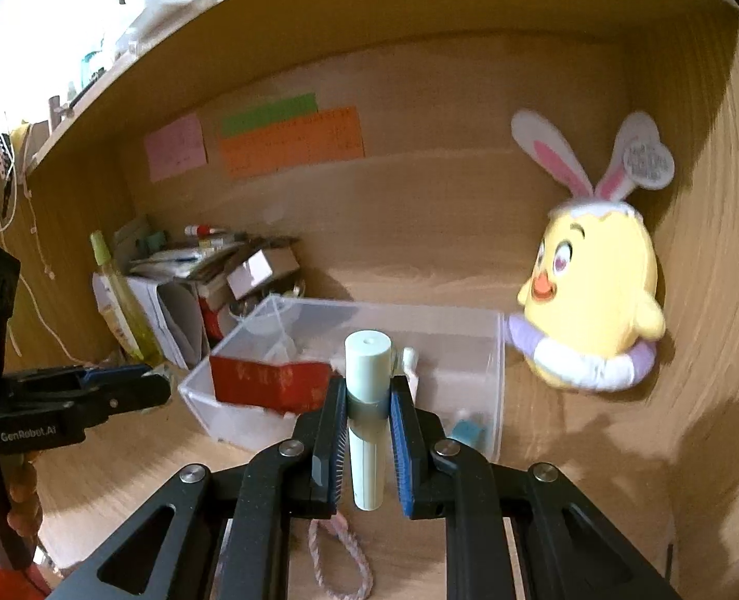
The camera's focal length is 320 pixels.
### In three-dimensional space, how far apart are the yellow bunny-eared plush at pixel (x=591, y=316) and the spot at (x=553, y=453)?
11.8 cm

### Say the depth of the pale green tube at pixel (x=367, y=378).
11.2 cm

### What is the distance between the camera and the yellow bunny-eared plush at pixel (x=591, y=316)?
20.8 cm

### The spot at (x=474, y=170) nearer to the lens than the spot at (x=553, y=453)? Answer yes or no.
no

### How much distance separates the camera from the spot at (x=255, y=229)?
44.2 cm

